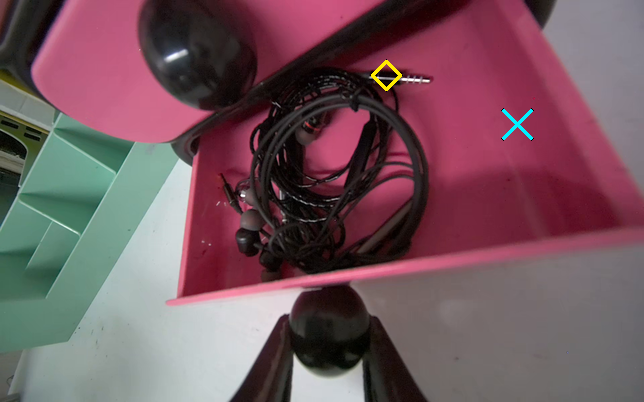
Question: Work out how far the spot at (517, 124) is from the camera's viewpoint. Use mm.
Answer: 78 millimetres.

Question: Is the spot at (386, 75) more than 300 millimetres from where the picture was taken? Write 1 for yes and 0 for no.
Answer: 0

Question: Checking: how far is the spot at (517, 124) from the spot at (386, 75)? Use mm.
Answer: 57 millimetres.

